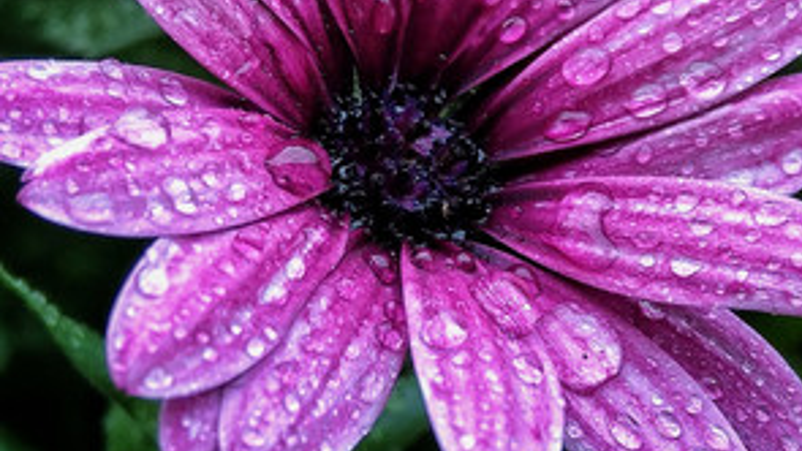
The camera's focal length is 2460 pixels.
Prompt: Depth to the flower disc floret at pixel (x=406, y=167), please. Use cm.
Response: 17.0 centimeters

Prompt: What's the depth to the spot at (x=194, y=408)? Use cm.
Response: 13.8 centimeters

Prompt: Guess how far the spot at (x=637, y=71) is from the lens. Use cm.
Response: 16.0 centimeters

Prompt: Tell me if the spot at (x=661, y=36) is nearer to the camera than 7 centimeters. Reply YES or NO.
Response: NO

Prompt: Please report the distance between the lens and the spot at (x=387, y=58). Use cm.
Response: 17.3 centimeters

